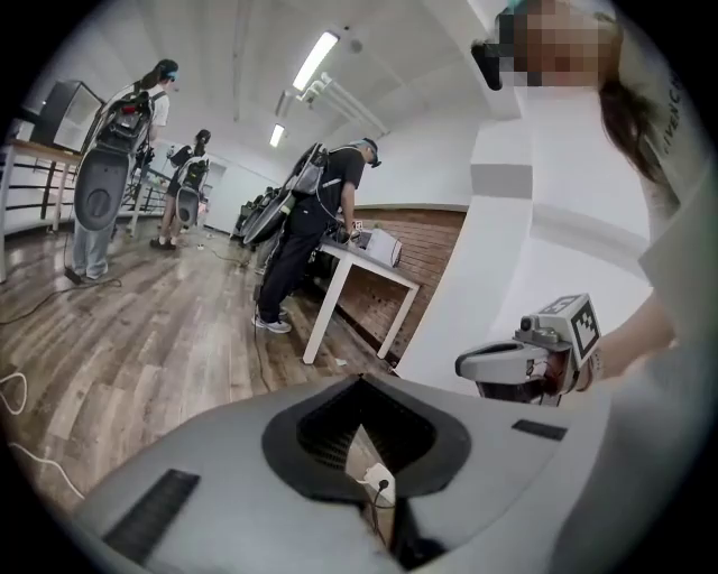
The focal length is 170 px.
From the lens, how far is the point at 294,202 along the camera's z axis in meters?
1.038

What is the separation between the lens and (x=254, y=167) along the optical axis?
4.059 m

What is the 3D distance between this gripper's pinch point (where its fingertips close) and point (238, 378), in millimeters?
892

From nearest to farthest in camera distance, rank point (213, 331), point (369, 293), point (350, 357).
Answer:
point (213, 331)
point (350, 357)
point (369, 293)

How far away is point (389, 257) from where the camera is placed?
4.860ft

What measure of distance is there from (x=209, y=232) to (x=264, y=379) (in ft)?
16.836

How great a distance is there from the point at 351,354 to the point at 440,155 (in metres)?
2.099

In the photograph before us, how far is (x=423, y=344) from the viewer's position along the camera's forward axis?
3.574 feet

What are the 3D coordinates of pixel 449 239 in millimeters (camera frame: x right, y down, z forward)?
(755, -403, 1298)

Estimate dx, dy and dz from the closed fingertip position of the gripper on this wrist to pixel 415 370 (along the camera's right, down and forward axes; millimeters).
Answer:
(384, 534, 971)

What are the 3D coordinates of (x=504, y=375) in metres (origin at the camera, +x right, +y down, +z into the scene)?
(0.151, 0.092, 0.132)

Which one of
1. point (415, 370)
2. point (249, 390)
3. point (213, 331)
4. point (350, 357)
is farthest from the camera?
point (350, 357)

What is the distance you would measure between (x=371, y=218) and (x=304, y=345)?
1.780m

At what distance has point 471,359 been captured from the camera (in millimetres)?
157

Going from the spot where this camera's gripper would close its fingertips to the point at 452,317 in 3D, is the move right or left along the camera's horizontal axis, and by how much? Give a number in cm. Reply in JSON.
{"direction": "right", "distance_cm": 58.5}

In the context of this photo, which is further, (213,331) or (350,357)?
(350,357)

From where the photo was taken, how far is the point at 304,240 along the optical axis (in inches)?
43.36

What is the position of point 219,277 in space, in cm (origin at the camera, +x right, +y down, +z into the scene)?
(-160.1, -11.0, 160.1)

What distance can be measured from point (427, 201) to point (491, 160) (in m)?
0.658

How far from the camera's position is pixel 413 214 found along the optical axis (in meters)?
1.643

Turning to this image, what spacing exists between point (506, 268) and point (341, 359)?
126.2 centimetres

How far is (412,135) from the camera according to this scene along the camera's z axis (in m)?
1.735

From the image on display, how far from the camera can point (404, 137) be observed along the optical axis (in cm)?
184.0

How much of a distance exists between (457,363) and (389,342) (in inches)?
53.90

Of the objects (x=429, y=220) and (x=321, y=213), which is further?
(x=429, y=220)

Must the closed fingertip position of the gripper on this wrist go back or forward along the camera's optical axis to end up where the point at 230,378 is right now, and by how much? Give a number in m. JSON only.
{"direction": "forward", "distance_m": 0.518}

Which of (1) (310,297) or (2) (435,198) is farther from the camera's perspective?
(1) (310,297)
